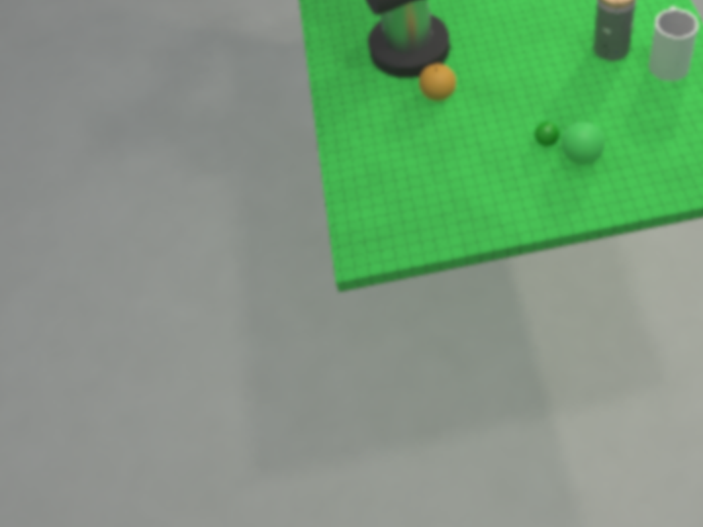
What distance separates the spot at pixel (434, 23) from the jar seen at (614, 19), in meters?
0.32m

Checking: how far is the jar seen at (614, 19) from my camera right now, in meters?
1.37m

distance from camera to the mug seen at (673, 52), in meters?
1.36m

Find the depth of the spot at pixel (407, 60). Measure in meters.
1.48m

